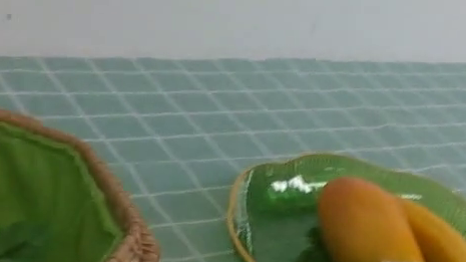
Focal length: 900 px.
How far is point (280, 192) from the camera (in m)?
0.687
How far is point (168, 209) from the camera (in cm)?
65.5
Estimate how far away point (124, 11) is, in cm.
83.8
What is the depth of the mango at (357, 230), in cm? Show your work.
Real size ≈ 6.1 cm
Edges: (324, 244), (404, 212)
Size in the image = √((404 - 324)² + (244 - 212)²) = 86 px
Distance from the camera = focal length × real size / size in the image = 900 × 6.1 / 86 = 63.8 cm
